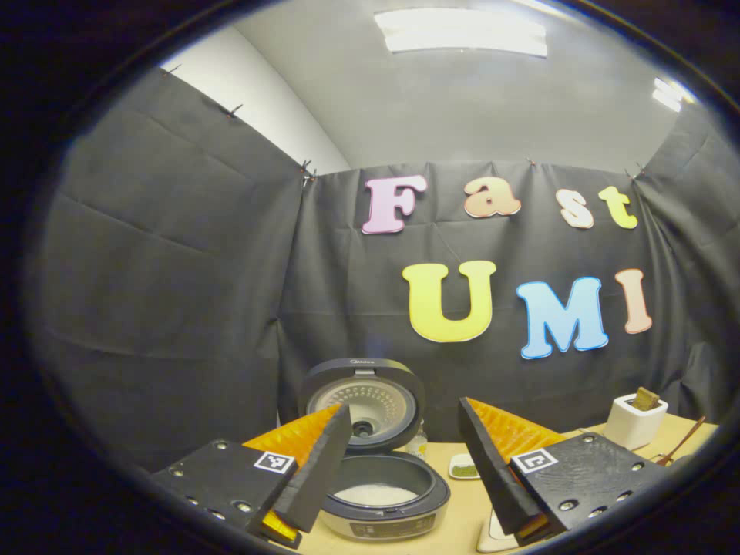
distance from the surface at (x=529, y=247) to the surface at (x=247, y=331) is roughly 120 centimetres
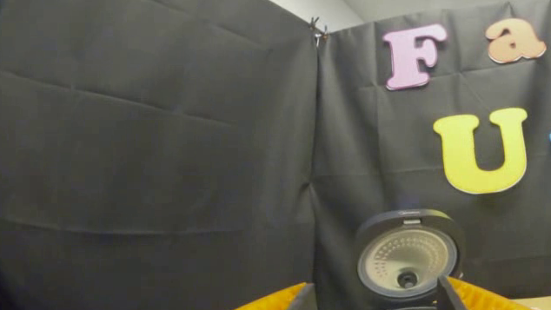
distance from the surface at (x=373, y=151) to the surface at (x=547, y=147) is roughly 69 centimetres
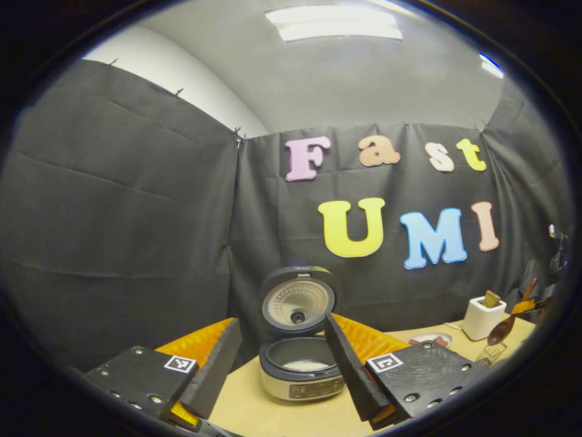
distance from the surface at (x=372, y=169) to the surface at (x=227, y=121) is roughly 206 centimetres
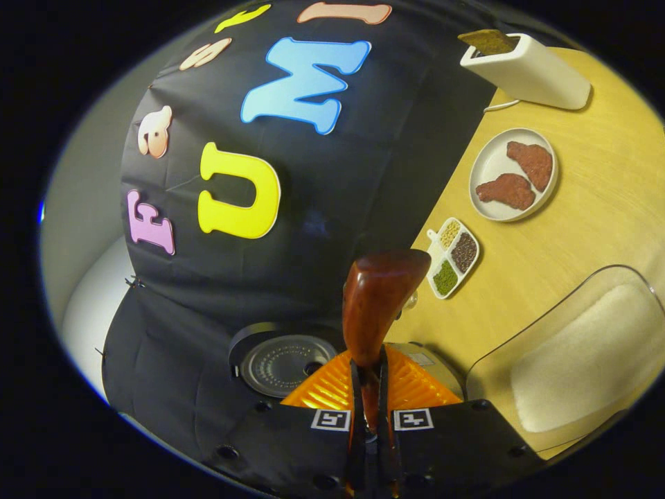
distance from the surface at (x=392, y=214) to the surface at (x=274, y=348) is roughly 51 centimetres
